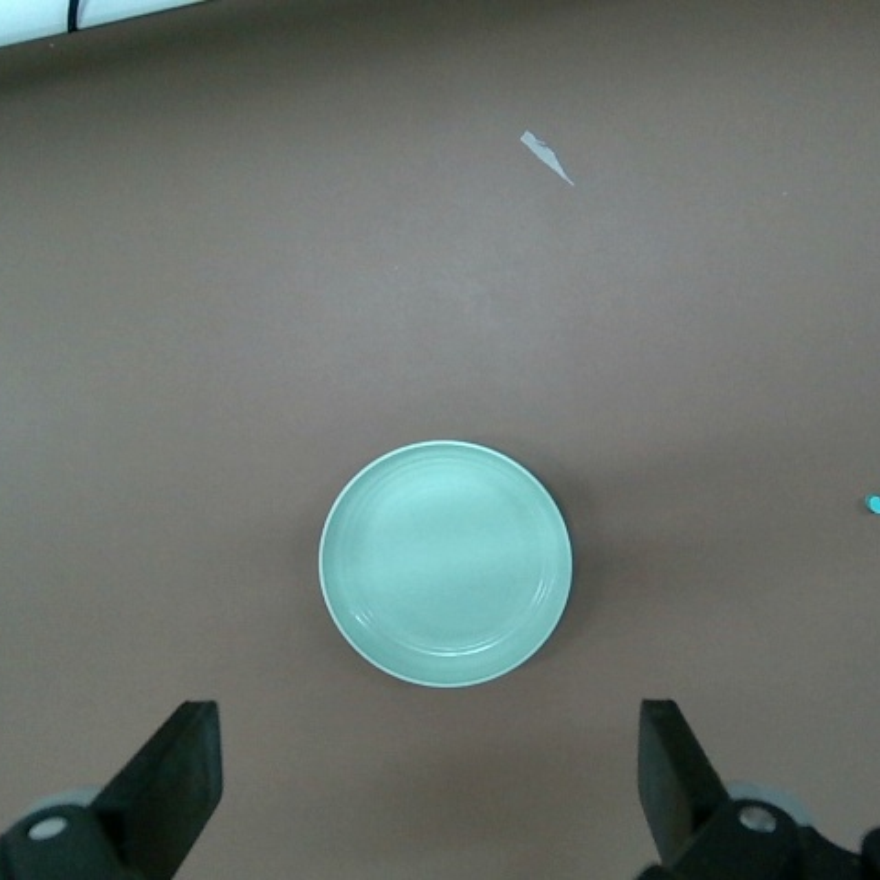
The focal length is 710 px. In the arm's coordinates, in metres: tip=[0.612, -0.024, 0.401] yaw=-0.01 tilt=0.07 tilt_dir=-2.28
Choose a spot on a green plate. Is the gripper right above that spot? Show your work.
Green plate: pixel (444, 541)
Spot straight below the gripper: (485, 458)
Gap right in the image ~ -0.034 m
Gap up in the image ~ -0.068 m
Image right, in the arm's axes = (cos(yaw), sin(yaw)) = (cos(-0.01), sin(-0.01)) = (1.000, -0.010)
Image up, in the arm's axes = (-sin(yaw), cos(yaw)) = (0.010, 1.000)
Move = gap right * image right + gap up * image up = -0.034 * (1.000, -0.010) + (-0.068) * (0.010, 1.000) = (-0.035, -0.068) m
New position = tip + move = (0.612, -0.024) + (-0.035, -0.068) = (0.577, -0.092) m
Distance to move = sqrt((-0.035)**2 + (-0.068)**2) = 0.076 m
Lined up (within 0.02 m)? 0.076 >= 0.02, so no
